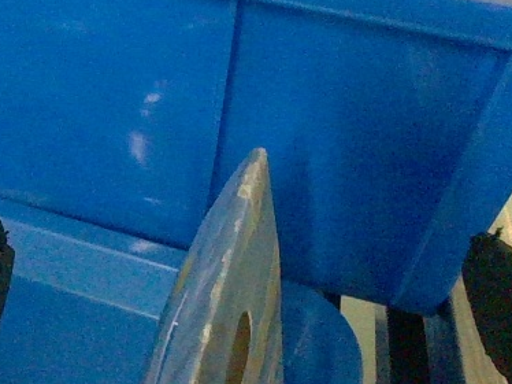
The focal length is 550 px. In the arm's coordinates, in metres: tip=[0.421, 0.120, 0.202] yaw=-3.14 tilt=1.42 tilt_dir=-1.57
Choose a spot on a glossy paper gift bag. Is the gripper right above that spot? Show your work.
Glossy paper gift bag: at (211, 321)
Spot straight below the gripper: (230, 277)
Offset right in the image ≈ -0.004 m
Offset up in the image ≈ -0.011 m
Image right, in the arm's axes = (cos(yaw), sin(yaw)) = (cos(-3.14), sin(-3.14)) = (-1.000, -0.002)
Image up, in the arm's axes = (-sin(yaw), cos(yaw)) = (0.002, -1.000)
Move = offset right * image right + offset up * image up = -0.004 * (-1.000, -0.002) + (-0.011) * (0.002, -1.000) = (0.004, 0.011) m
Goal = tip + move = (0.421, 0.120) + (0.004, 0.011) = (0.425, 0.131) m
Length of the move = sqrt(0.004^2 + 0.011^2) = 0.012 m
Lined up (within 0.02 m)? 0.012 < 0.02, so yes
